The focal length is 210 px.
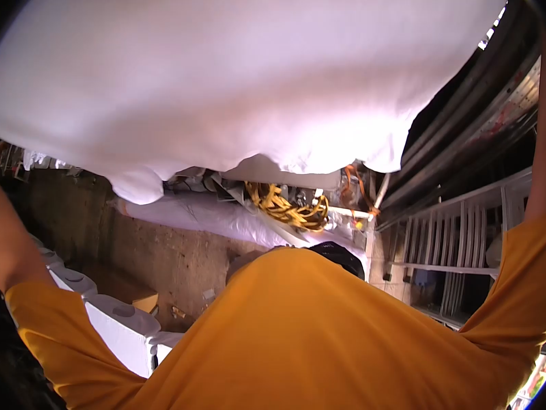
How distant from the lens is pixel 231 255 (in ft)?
4.676

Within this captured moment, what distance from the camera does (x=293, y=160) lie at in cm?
47.1

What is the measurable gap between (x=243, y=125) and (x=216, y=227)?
1.058 metres

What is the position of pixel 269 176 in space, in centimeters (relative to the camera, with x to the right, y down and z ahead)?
(-1.2, -8.9, 66.0)

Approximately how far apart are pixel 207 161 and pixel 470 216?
3.938 feet

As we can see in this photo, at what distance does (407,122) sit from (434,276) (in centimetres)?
191.2

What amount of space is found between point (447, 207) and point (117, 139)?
5.196ft

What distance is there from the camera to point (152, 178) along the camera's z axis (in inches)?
16.45

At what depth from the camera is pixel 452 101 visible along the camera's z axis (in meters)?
0.564

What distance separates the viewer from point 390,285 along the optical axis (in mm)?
1432

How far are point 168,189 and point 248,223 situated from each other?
23.59 inches

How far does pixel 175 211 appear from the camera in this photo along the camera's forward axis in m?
1.236

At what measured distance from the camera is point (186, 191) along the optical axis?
4.256ft

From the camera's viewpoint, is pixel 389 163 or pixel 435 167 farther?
pixel 435 167

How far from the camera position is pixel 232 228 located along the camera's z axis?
1275 millimetres

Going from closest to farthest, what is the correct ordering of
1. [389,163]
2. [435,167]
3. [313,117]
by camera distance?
1. [313,117]
2. [389,163]
3. [435,167]

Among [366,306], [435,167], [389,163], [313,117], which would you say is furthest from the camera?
[435,167]

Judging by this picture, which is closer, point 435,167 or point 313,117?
point 313,117

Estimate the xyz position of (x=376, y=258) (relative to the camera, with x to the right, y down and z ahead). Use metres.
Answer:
(0.812, 0.427, 1.474)

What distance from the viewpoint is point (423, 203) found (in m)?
1.204

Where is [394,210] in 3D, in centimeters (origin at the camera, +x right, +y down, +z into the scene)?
(95.5, 4.1, 145.9)

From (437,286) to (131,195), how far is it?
223.1cm
